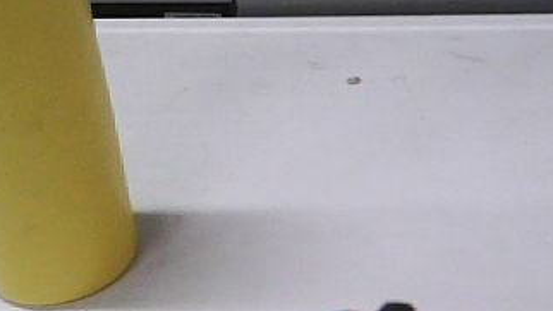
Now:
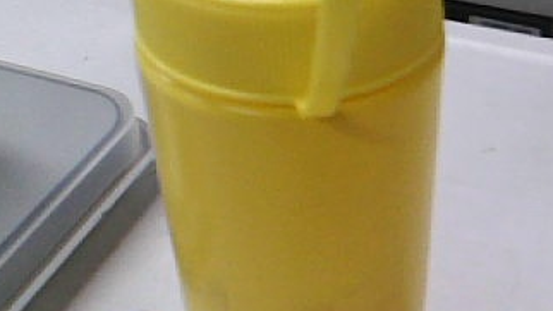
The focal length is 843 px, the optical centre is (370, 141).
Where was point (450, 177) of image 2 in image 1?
[156, 110]
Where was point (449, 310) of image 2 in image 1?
[160, 182]
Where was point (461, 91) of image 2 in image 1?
[160, 59]
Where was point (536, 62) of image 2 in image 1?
[217, 33]
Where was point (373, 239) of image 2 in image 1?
[54, 65]
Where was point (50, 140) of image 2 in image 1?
out of view
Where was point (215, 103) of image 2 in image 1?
out of view
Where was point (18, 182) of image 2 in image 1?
out of view
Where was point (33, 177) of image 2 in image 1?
out of view
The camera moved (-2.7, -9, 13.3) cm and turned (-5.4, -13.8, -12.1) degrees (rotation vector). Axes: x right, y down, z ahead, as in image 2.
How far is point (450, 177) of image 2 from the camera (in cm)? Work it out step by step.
In image 1: (156, 110)
Lens distortion: small
Without the rotation = (156, 110) rotated by (5.4, 13.8, 12.1) degrees = (380, 10)
Parallax in y = 10 - 177 = -167 px
Pixels from centre = 10 - 141 = -131 px
Depth = (focal length * move down - pixels from centre * move ahead) / parallax = (843 * (-9) - (-131) * 13.3) / (-167) = (-7587 - (-1742.3)) / (-167) = -5844.7 / (-167) = 35.0 cm
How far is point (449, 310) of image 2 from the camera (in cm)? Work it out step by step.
In image 1: (160, 182)
Lens distortion: small
Without the rotation = (160, 182) rotated by (5.4, 13.8, 12.1) degrees = (370, 80)
Parallax in y = 80 - 310 = -230 px
Pixels from centre = 80 - 141 = -61 px
Depth = (focal length * move down - pixels from centre * move ahead) / parallax = (843 * (-9) - (-61) * 13.3) / (-230) = (-7587 - (-811.3)) / (-230) = -6775.7 / (-230) = 29.5 cm
